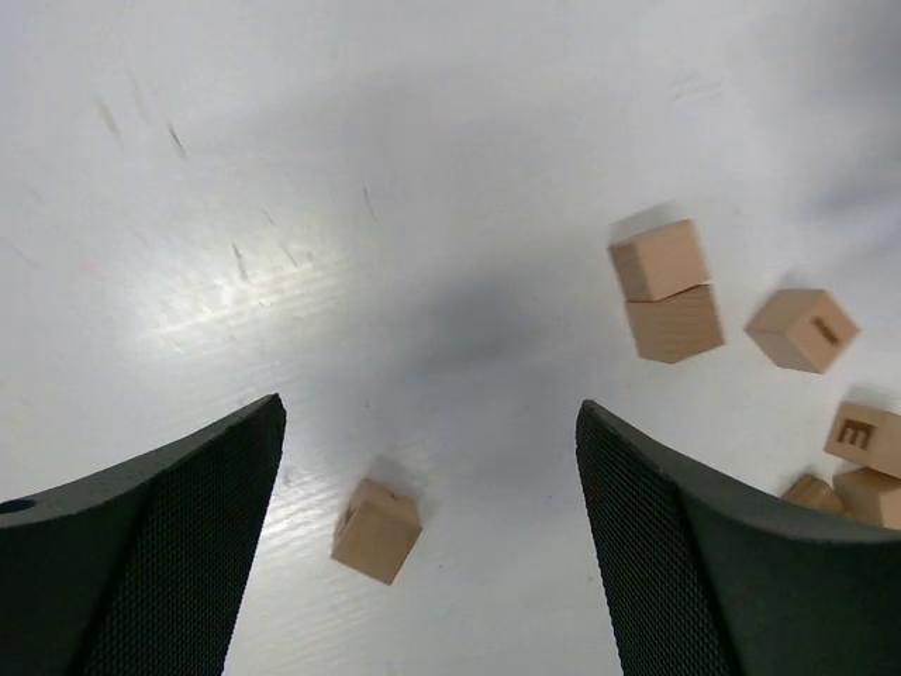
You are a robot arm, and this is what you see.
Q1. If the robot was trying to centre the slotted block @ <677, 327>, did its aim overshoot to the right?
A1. No

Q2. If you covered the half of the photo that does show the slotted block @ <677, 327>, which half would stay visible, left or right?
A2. Left

